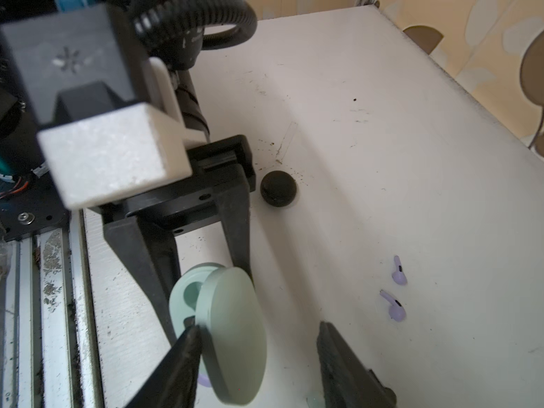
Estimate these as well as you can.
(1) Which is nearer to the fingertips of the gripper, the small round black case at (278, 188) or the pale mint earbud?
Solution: the pale mint earbud
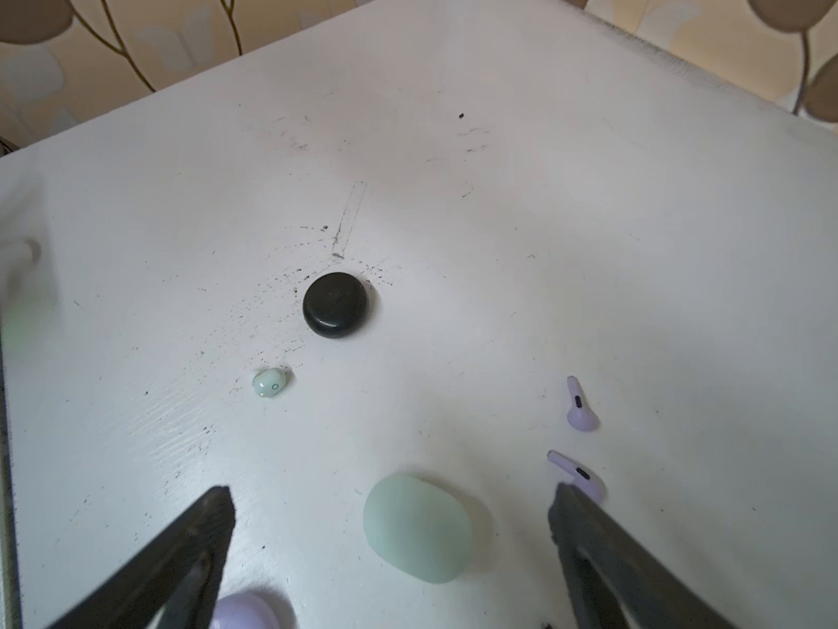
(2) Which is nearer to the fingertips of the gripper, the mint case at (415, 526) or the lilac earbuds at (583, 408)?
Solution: the mint case
